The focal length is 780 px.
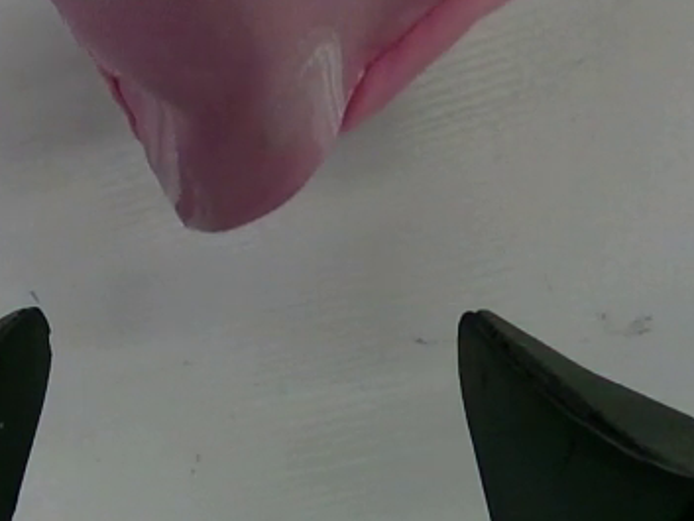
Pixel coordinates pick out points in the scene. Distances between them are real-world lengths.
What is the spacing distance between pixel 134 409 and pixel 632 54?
17.0cm

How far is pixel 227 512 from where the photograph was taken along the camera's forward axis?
26.0cm

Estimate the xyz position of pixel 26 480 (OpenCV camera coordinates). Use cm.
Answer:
(-10.4, 7.2, 24.5)

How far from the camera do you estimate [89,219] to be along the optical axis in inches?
7.86

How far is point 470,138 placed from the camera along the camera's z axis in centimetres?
19.9

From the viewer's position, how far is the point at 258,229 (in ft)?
0.68

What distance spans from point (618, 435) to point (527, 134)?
125 millimetres

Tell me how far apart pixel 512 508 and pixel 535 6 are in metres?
0.12

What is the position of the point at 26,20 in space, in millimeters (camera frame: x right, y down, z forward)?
(-75, -56, 172)

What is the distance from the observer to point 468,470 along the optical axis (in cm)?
26.0

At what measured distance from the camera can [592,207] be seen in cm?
21.3

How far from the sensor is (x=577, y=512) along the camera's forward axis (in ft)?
0.31

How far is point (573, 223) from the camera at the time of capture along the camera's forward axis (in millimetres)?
215

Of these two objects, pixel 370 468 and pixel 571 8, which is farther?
pixel 370 468

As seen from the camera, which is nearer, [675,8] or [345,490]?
[675,8]

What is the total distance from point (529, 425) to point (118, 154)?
0.412ft

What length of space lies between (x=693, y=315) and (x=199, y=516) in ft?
0.55

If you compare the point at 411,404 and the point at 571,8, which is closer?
the point at 571,8

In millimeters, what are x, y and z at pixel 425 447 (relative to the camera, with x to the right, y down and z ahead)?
(25, 60, 252)

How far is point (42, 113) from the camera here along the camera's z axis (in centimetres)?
18.4

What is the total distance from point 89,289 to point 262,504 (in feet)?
0.32
